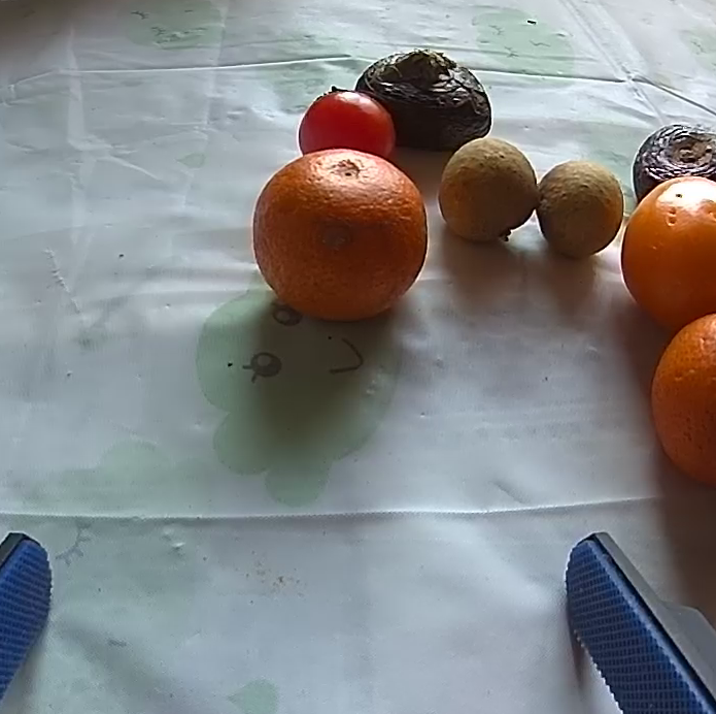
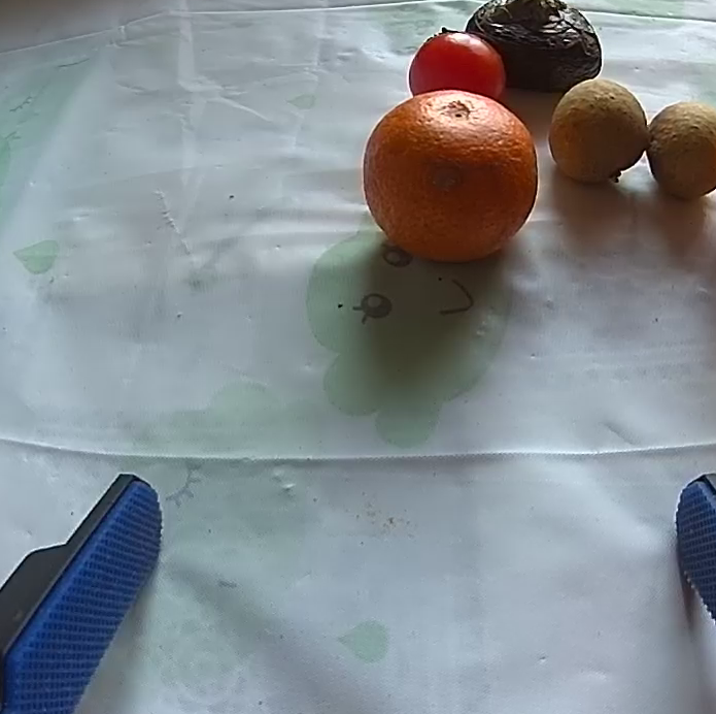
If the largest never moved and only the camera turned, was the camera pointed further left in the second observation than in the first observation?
Yes.
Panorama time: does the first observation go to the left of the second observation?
No.
